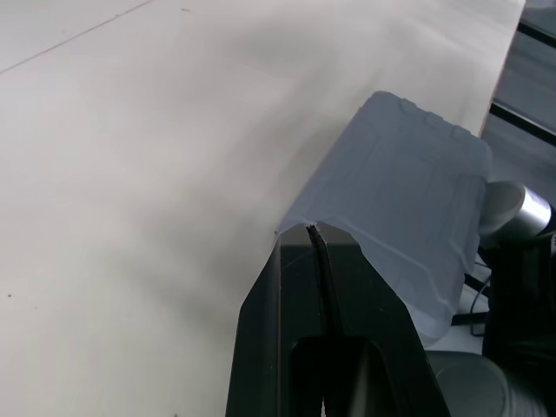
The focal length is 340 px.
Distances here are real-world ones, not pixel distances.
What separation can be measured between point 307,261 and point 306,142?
0.756 feet

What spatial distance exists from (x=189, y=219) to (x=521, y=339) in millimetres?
309

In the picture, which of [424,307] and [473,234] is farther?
[473,234]

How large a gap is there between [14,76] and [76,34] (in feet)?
0.247

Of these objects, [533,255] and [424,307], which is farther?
[533,255]

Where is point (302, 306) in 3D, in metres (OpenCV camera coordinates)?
(0.004, 0.018, 0.061)

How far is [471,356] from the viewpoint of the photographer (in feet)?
1.013

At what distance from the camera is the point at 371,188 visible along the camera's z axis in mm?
229

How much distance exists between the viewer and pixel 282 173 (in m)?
0.268

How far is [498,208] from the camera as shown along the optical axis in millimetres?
423

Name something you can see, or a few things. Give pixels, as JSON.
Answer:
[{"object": "case", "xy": [408, 192]}]

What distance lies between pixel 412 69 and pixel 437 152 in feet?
0.635

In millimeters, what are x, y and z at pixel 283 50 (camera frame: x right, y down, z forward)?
(4, -167, 366)

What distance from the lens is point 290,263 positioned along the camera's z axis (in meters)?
0.070

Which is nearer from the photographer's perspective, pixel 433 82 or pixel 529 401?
pixel 529 401

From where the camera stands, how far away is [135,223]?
23.0 centimetres

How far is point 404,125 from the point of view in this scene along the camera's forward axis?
27.6 cm

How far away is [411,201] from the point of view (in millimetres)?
231
